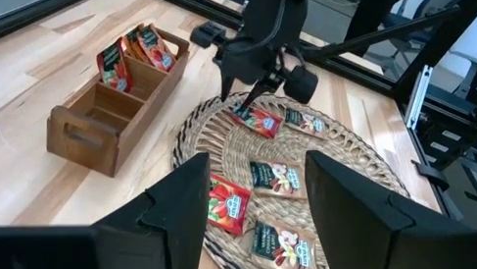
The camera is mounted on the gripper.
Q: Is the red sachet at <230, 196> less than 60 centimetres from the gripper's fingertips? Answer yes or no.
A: Yes
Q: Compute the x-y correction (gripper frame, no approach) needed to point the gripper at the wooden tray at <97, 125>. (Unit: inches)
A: In the end effector's frame, pointing the fingers straight at the wooden tray at <97, 125> calls for a shift of 5.6 inches left and 2.5 inches down.
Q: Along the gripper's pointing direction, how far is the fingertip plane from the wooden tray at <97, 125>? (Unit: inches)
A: Depth-wise, along the approach, the wooden tray at <97, 125> lies in front of the fingers by 7.6 inches.
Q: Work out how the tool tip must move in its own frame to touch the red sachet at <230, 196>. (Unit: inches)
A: Measured from the fingertips in the end effector's frame, the red sachet at <230, 196> lies 0.5 inches left, 6.5 inches down and 8.7 inches forward.
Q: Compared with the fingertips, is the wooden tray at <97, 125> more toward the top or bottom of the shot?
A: The wooden tray at <97, 125> is closer to the top edge than the fingertips.
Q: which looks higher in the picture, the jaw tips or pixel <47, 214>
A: In the picture, the jaw tips appear higher than pixel <47, 214>.
